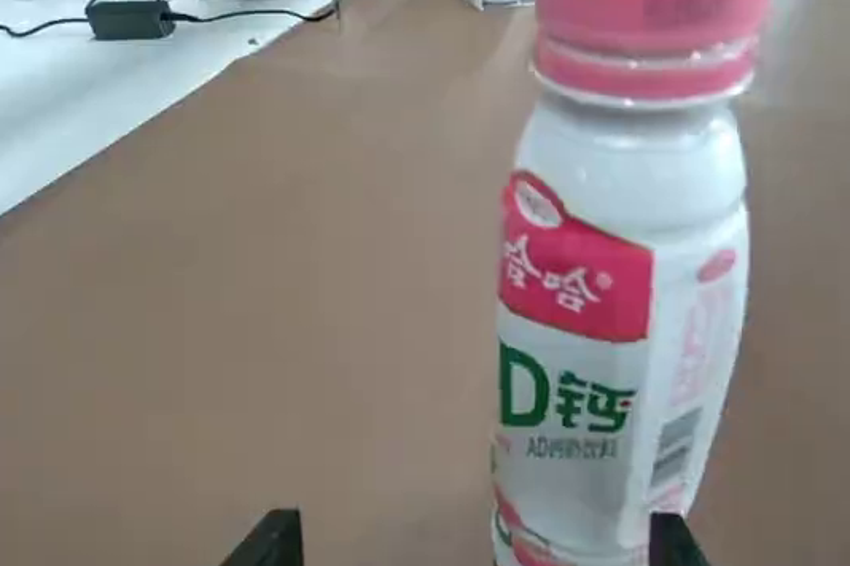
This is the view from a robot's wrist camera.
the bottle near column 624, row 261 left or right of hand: right
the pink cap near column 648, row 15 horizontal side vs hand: right
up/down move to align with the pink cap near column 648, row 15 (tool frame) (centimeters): 10.5 up
